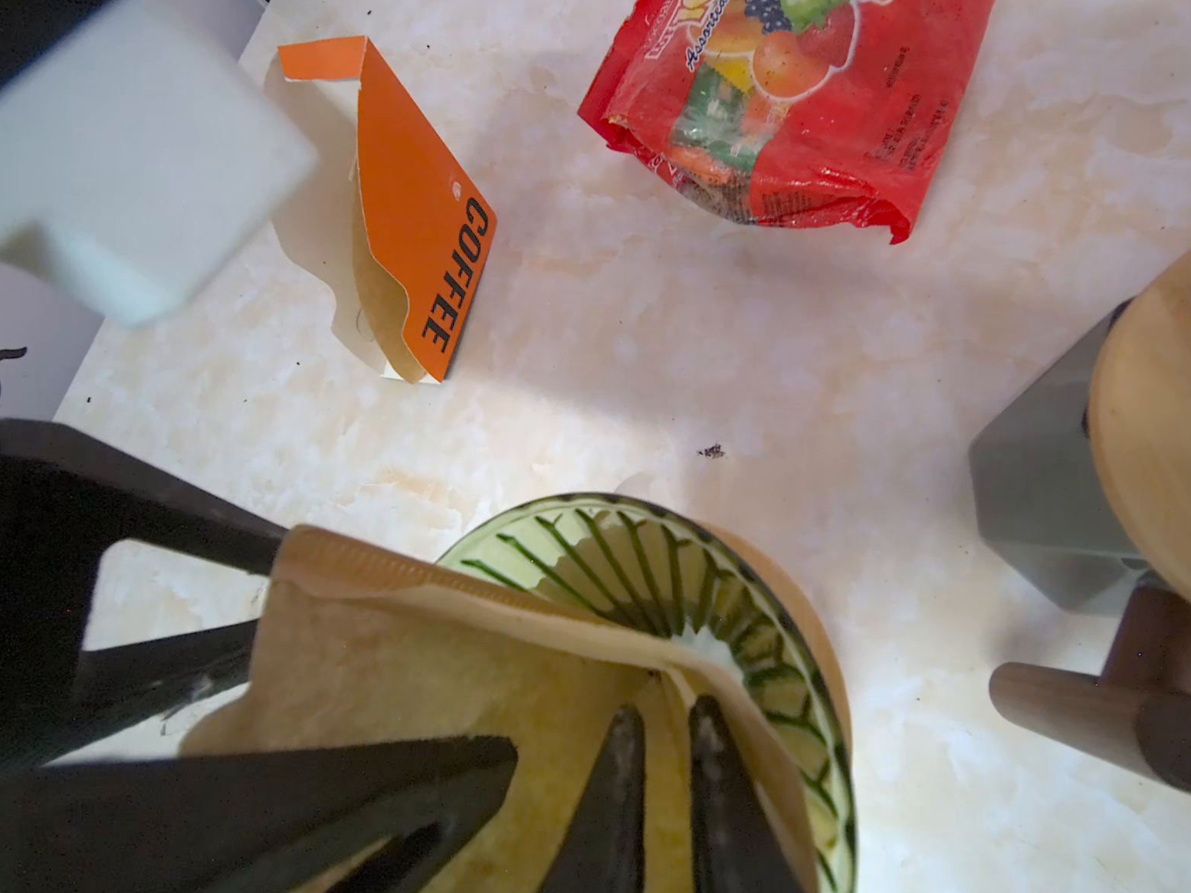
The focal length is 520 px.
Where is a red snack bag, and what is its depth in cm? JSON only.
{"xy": [784, 103], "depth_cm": 24.2}
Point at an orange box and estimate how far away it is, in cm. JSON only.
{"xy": [421, 218], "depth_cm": 26.9}
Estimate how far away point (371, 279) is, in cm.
26.3
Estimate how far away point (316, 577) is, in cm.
9.5
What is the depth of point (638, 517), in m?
0.100
